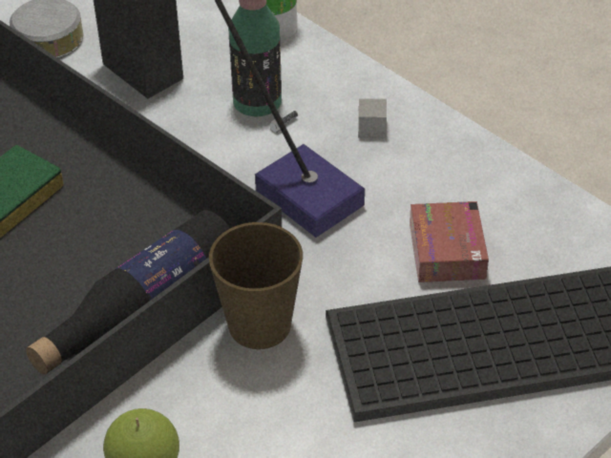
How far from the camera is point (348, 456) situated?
4.006ft

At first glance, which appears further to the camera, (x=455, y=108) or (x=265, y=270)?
(x=455, y=108)

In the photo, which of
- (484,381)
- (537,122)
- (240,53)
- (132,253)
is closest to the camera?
(484,381)

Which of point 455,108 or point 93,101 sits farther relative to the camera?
point 455,108

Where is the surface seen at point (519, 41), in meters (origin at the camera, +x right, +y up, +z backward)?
(0.414, 0.363, -2.620)

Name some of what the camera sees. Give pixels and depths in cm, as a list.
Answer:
- cube [372,118]: 149.8 cm
- box [448,241]: 136.4 cm

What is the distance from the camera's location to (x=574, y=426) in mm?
1241

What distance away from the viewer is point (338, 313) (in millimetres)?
1317

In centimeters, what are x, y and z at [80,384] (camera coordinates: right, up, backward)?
(-20.4, -14.1, -122.9)

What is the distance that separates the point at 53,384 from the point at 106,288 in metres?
0.115

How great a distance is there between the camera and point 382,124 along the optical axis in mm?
1504

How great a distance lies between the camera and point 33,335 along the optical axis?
1.320m

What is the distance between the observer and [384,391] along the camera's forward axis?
4.102 feet

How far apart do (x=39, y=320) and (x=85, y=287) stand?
58 millimetres

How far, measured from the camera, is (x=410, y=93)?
1572 mm

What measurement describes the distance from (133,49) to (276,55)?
0.166m

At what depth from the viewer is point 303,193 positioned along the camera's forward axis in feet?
4.648

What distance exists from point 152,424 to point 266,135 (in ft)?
1.482
